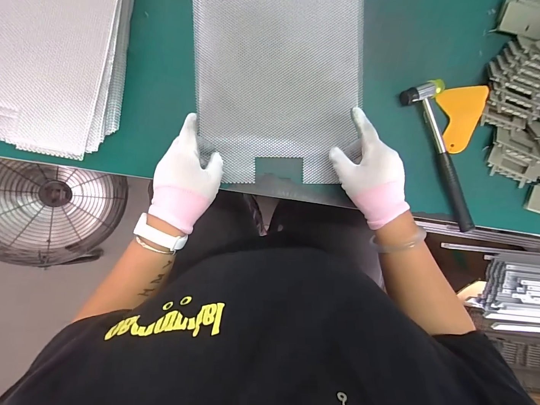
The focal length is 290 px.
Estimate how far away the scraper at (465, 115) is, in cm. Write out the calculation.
Edges: (459, 87), (459, 153)
True size ≈ 10.4 cm
Apparent size = 153 - 87 = 66 px
Depth = focal length · true size / apparent size = 290 · 10.4 / 66 = 45.7 cm
